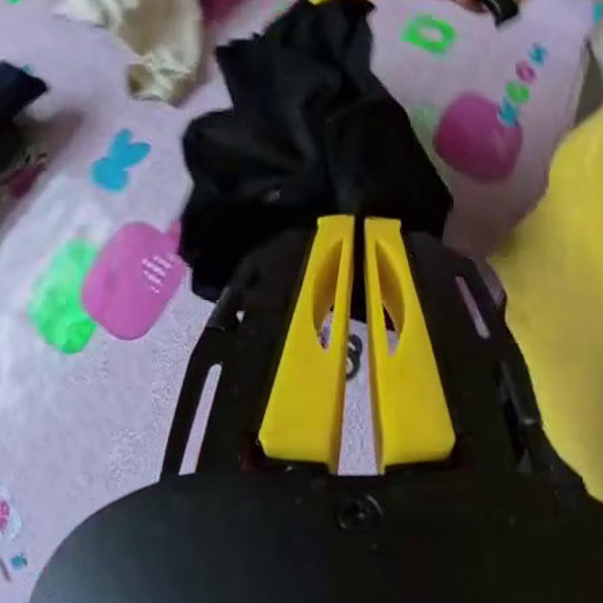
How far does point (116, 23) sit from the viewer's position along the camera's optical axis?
41.4cm

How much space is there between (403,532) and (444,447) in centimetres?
2.1

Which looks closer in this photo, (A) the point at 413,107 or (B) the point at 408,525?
(B) the point at 408,525

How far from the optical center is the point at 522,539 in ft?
0.149

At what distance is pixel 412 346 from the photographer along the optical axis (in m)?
0.081

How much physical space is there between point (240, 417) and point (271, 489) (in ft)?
0.060

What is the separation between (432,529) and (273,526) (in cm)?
2.3

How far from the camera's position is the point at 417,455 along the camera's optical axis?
0.215ft

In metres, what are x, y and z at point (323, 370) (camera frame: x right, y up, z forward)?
(0.004, -0.015, 0.079)

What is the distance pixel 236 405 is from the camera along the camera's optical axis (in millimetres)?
75

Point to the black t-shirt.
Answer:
(300, 147)

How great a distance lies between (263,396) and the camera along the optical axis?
76 millimetres

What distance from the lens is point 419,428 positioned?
68mm

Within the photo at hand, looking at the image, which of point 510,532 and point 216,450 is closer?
point 510,532

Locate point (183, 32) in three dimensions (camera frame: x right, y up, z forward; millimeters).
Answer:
(-193, 379, 455)

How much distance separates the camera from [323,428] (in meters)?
0.071

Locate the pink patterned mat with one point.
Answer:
[59,404]

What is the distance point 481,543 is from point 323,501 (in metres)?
0.024
